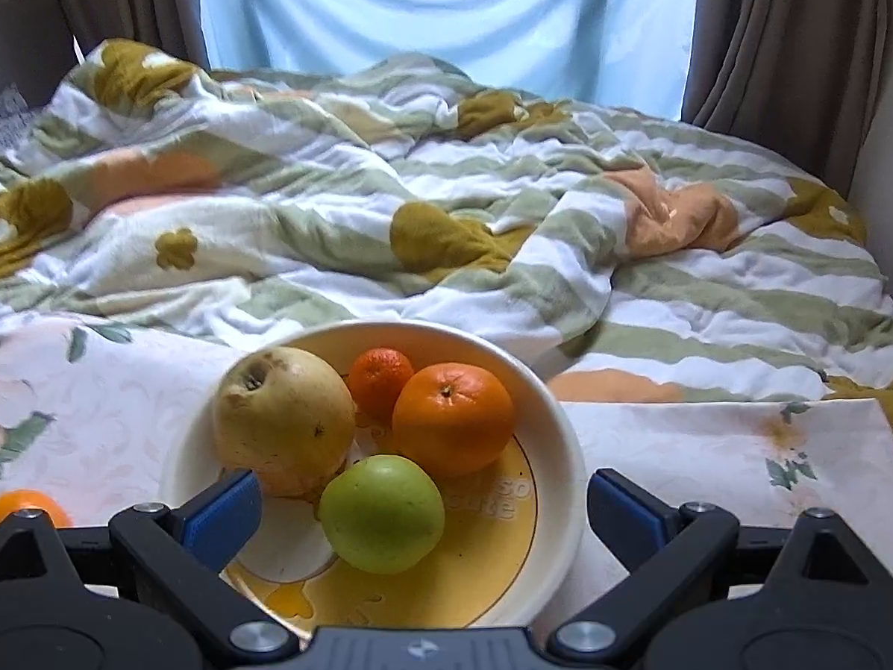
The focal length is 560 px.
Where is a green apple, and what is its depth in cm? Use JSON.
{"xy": [382, 514], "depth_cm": 21.3}
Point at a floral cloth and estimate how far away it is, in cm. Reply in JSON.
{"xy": [63, 407], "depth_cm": 31.4}
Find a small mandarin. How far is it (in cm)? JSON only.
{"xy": [380, 380], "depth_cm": 28.4}
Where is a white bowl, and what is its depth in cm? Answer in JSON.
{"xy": [551, 423], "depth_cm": 26.3}
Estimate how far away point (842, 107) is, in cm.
87.9
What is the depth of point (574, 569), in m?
0.241
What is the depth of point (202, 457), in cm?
26.1
